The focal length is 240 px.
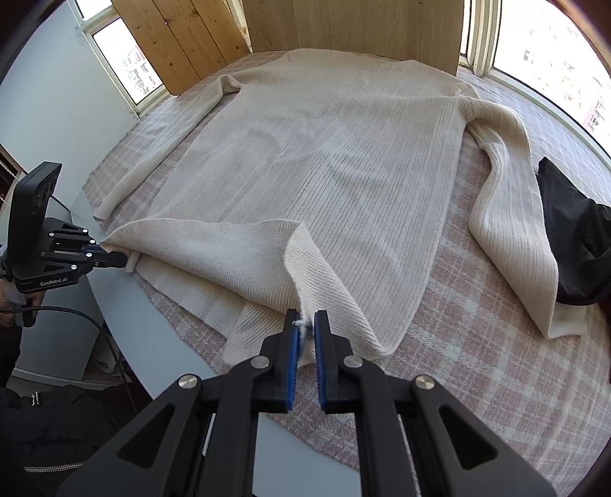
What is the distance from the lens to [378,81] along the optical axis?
29.3cm

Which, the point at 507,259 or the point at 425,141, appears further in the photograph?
the point at 425,141

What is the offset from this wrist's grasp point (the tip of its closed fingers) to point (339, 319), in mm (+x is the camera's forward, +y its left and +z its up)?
(6, -18, -2)

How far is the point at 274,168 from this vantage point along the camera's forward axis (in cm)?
22.8

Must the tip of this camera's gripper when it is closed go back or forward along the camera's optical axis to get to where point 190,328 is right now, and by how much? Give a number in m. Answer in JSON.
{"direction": "forward", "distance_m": 0.033}

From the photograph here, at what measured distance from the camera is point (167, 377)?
146 mm

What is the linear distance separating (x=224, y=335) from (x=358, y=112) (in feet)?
0.93

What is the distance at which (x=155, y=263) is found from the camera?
19.8 cm

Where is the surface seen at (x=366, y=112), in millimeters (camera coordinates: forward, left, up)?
(253, -76, 180)

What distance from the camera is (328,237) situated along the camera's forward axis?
183 millimetres

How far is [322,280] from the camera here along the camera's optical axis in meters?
0.14

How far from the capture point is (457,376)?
0.12 metres

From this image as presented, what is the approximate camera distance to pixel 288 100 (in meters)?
0.29

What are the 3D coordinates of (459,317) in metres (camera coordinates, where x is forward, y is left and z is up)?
(0.138, -0.109, -0.045)

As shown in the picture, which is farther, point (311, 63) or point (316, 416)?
point (311, 63)

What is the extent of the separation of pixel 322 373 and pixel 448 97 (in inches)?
12.98

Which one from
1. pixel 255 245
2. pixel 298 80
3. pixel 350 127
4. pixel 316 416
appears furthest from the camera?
pixel 298 80

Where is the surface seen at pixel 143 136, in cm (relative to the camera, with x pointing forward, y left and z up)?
(36.3, 34.5, 24.9)

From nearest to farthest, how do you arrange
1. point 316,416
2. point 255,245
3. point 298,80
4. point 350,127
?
point 316,416
point 255,245
point 350,127
point 298,80

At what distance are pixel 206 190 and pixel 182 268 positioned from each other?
95 millimetres

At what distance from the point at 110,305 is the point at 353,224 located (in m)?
0.27

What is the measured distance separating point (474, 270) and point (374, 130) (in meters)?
0.18

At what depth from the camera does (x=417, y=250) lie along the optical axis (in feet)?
0.54

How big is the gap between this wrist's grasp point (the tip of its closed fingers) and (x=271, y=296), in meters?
0.04

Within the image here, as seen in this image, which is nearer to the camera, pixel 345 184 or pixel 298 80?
pixel 345 184

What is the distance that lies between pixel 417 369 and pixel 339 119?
0.27 m

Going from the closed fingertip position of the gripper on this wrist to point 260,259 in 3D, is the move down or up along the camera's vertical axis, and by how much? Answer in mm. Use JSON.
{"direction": "up", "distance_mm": 33}
